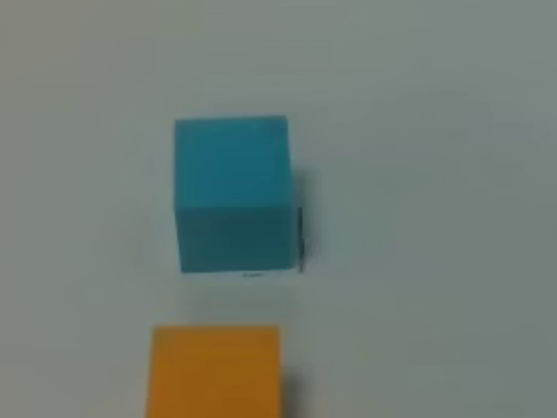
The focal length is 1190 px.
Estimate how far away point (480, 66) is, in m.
0.503
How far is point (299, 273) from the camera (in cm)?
43.2
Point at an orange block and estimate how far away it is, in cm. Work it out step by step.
Position in the image: (211, 375)
Opposite edges: (148, 412), (281, 412)
Apparent span = 281 - 148 = 133 px
True span ≈ 3.9 cm
Depth = focal length × true span / apparent span = 1190 × 3.9 / 133 = 34.9 cm
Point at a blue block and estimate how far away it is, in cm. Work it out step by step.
Position in the image: (235, 178)
Opposite edges: (233, 117), (238, 268)
Apparent span = √((238 - 233)² + (268 - 117)²) = 151 px
True span ≈ 5.3 cm
Depth = focal length × true span / apparent span = 1190 × 5.3 / 151 = 41.8 cm
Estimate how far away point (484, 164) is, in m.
0.468
